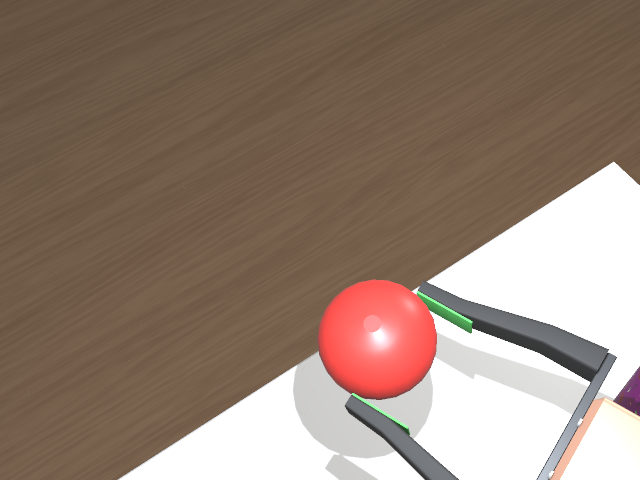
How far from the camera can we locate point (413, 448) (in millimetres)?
519

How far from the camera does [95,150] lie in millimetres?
1942

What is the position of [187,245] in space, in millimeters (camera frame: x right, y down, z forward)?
(-265, 11, 1820)

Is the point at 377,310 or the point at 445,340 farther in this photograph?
the point at 445,340

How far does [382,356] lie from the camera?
20.42 inches

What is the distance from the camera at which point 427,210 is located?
1.869 metres

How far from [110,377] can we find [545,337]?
4.154ft

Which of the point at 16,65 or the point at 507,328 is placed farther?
the point at 16,65

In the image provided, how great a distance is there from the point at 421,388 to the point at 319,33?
1.447 metres

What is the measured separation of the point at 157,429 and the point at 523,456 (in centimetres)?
96.4

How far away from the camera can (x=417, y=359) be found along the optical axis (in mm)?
526

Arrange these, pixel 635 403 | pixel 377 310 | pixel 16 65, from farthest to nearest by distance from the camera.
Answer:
1. pixel 16 65
2. pixel 635 403
3. pixel 377 310

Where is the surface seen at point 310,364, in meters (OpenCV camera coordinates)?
(-0.009, 0.114, 0.832)

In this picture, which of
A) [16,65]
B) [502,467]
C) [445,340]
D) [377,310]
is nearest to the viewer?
[377,310]

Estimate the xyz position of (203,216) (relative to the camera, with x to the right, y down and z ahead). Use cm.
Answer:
(-23.8, -4.8, 185.6)

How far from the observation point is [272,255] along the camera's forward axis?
71.23 inches

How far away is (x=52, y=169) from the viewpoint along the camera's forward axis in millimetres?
1915

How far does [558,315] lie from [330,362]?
1.288 ft

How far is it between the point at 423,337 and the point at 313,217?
133.5 centimetres

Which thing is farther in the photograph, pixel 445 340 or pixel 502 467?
pixel 445 340

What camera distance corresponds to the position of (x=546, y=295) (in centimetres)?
87.1

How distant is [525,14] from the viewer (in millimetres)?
2164
